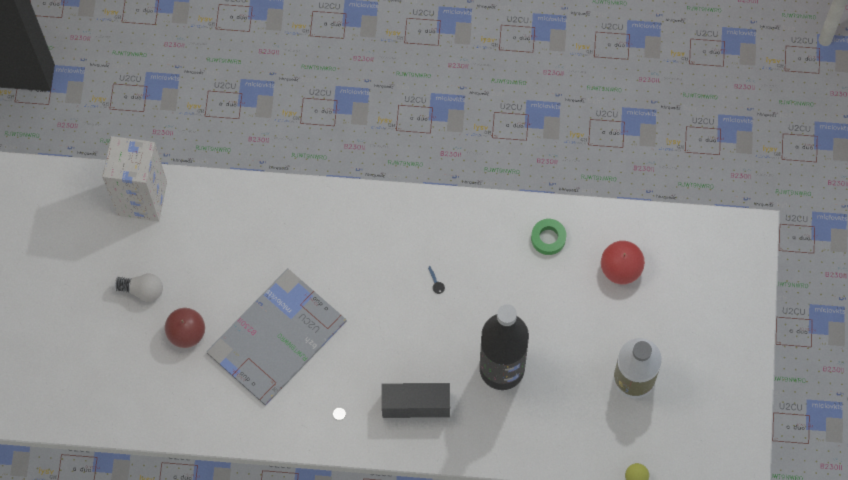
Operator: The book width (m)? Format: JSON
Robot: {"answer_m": 0.14}
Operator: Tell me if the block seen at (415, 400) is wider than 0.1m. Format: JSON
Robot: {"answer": false}
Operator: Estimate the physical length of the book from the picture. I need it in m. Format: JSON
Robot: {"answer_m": 0.20}
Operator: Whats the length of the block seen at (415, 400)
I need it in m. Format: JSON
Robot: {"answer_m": 0.11}
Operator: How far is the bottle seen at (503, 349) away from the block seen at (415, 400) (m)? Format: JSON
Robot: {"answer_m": 0.21}
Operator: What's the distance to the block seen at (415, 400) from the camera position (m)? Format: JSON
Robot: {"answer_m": 3.74}
